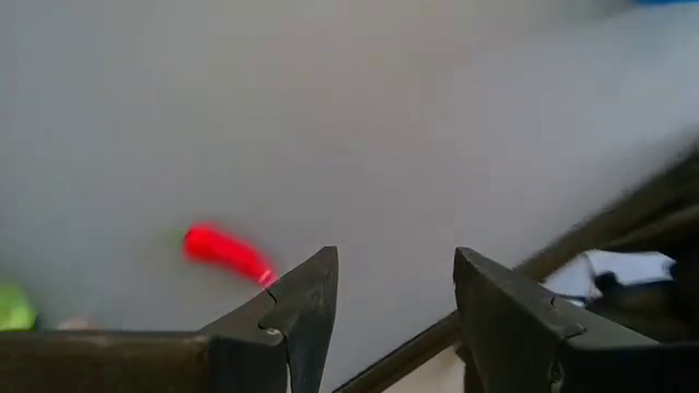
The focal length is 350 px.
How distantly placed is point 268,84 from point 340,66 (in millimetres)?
38

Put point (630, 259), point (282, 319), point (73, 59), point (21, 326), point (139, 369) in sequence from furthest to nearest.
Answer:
point (630, 259) → point (21, 326) → point (73, 59) → point (282, 319) → point (139, 369)

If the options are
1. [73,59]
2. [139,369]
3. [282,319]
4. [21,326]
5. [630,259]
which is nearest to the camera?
[139,369]

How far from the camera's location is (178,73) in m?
0.169

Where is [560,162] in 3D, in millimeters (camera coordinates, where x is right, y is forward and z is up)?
(129, 218, 24)

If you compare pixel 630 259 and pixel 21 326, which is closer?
pixel 21 326

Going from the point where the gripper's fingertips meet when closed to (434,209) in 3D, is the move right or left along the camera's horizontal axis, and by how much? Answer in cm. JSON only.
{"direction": "right", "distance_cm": 3.8}

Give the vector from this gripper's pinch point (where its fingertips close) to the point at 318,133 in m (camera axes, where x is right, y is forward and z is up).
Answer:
(-0.028, 0.078, 0.054)

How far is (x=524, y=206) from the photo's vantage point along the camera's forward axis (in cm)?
22.2

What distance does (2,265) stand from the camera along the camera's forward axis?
0.178 m

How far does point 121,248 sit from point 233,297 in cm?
6.4

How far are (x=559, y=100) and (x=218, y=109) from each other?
0.192 m

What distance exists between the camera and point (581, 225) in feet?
0.766

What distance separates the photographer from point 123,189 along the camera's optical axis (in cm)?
17.8

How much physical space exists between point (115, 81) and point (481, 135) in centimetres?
19.1

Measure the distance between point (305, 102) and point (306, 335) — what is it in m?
0.139

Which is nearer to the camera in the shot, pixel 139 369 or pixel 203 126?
pixel 139 369

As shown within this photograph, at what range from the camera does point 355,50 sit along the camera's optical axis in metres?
0.180

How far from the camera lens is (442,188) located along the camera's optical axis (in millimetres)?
209

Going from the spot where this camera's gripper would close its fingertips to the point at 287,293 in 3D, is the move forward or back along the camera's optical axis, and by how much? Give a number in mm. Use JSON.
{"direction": "back", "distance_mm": 38}

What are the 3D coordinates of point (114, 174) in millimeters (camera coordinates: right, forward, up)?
(-120, 176, 13)

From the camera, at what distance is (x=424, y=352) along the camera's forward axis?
0.236m

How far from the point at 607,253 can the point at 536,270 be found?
0.165 ft

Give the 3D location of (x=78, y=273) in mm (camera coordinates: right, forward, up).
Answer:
(-146, 185, -39)

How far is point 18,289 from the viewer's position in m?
0.182

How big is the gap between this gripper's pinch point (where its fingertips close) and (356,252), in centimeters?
10.2
